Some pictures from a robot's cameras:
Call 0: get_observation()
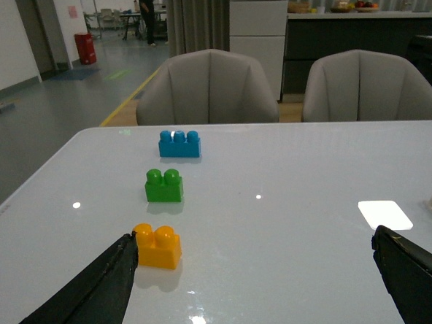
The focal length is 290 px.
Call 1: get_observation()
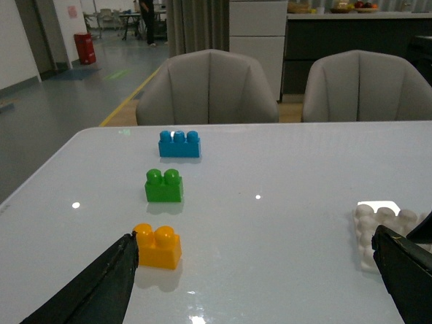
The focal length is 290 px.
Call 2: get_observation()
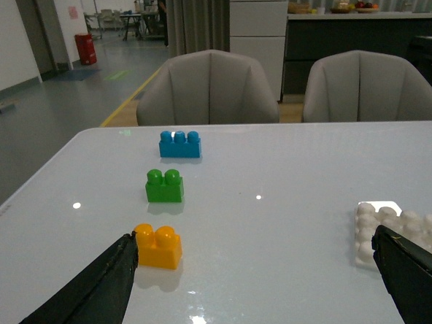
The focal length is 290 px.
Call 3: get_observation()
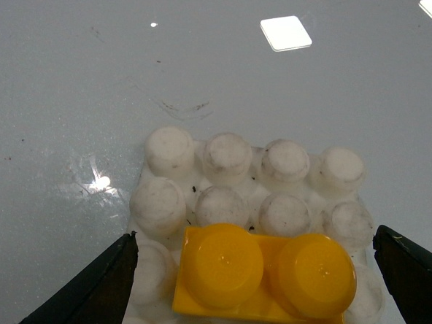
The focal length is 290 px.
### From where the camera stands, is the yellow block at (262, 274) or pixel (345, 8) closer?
Looks like the yellow block at (262, 274).

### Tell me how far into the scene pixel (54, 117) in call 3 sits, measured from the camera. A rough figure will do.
191 millimeters or so.

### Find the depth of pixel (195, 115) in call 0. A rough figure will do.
Close to 1077 millimeters.

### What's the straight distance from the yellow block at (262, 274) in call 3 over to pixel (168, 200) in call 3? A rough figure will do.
Best guess: 63 millimeters.

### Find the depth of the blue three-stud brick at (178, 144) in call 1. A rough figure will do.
Close to 686 millimeters.

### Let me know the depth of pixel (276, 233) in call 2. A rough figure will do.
Maybe 472 millimeters.

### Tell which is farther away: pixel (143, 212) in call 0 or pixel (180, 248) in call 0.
It's pixel (143, 212) in call 0.

